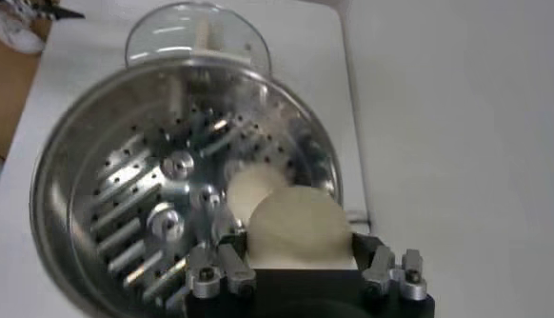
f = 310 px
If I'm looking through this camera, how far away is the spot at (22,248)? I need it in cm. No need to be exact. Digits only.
44
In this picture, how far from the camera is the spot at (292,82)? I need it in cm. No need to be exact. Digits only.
67
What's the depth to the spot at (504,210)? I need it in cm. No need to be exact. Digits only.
32
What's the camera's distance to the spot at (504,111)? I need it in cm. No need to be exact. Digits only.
33
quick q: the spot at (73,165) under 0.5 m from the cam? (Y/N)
Y.
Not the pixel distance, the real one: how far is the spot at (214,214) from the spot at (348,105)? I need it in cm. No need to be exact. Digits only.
42
